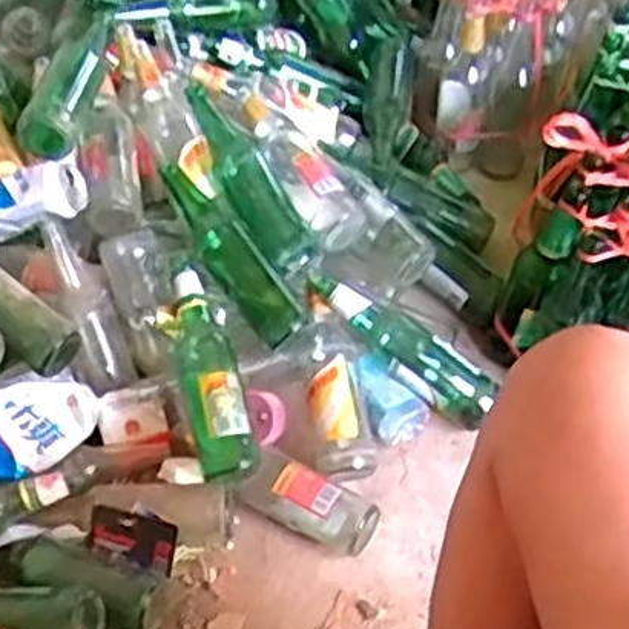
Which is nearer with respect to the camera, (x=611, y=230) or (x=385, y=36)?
(x=611, y=230)

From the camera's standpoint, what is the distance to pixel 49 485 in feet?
3.413

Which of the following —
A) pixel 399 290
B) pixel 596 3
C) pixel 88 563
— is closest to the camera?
pixel 88 563

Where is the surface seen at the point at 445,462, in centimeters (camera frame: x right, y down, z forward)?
(16.0, 18.1, 117.1)

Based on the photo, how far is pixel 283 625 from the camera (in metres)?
1.022

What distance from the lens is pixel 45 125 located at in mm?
1110

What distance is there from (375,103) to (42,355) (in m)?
0.671

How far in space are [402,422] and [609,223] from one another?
0.326 meters

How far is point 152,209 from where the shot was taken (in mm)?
1231

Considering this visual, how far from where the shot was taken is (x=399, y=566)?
1059 mm

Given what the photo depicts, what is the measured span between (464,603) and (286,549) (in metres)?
0.439

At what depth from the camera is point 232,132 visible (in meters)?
1.235

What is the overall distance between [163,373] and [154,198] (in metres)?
0.219

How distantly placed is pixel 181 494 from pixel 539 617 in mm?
547

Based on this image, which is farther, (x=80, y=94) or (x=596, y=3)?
(x=596, y=3)

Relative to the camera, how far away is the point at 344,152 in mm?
1368

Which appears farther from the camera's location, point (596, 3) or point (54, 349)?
point (596, 3)

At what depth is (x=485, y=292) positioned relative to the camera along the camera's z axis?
1.290 meters

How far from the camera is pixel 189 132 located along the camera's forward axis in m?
1.232

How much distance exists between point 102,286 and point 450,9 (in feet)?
2.180

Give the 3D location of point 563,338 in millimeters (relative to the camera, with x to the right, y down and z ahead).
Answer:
(153, 15, 600)

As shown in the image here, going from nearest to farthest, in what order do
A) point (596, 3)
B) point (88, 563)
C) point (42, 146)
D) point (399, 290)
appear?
point (88, 563) → point (42, 146) → point (399, 290) → point (596, 3)

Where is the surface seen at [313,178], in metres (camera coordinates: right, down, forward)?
(-0.001, -0.169, 1.239)
